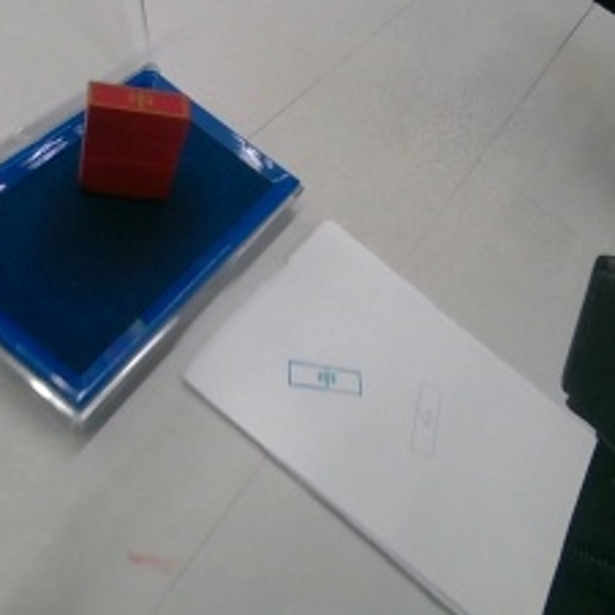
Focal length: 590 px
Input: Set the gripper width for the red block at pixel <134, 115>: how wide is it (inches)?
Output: 1.2 in
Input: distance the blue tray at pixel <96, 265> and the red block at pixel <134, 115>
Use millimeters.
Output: 51 mm
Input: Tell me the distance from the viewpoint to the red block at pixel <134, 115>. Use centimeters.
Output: 18.5 cm
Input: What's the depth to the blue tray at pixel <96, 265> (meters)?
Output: 0.203 m
